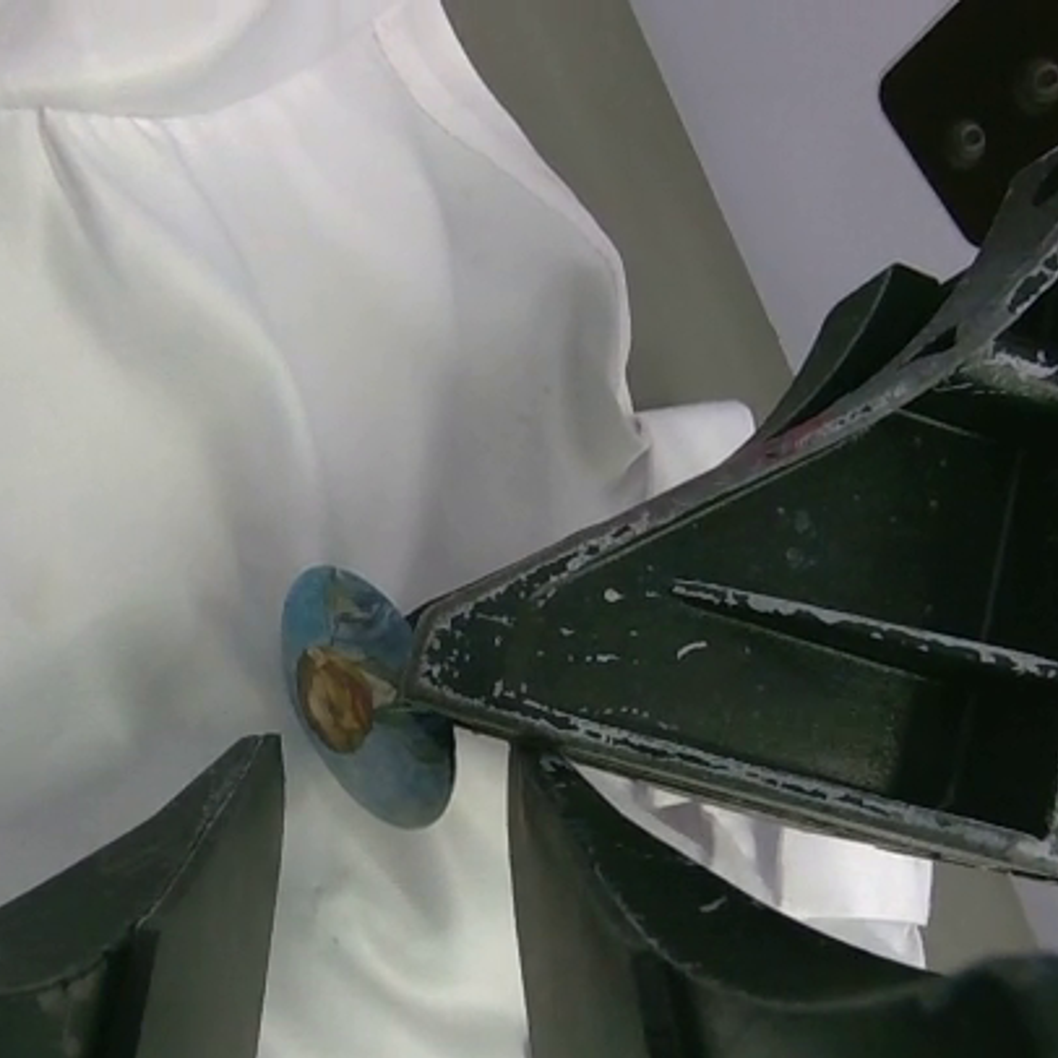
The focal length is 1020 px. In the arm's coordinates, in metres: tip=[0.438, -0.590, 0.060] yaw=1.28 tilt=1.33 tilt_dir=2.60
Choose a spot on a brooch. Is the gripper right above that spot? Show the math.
Brooch: at (366, 689)
Spot straight below the gripper: (389, 758)
Offset right in the picture ≈ -0.006 m
Offset up in the picture ≈ 0.009 m
Picture right, in the arm's axes = (cos(yaw), sin(yaw)) = (cos(1.28), sin(1.28)) = (0.287, 0.958)
Picture up, in the arm's axes = (-sin(yaw), cos(yaw)) = (-0.958, 0.287)
Move = offset right × picture right + offset up × picture up = -0.006 × (0.287, 0.958) + 0.009 × (-0.958, 0.287) = (-0.010, -0.003) m
Target = tip + move = (0.438, -0.590) + (-0.010, -0.003) = (0.428, -0.593) m
Distance to move = √((-0.010)² + (-0.003)²) = 0.010 m
Lined up (within 0.02 m)? 0.010 < 0.02, so yes
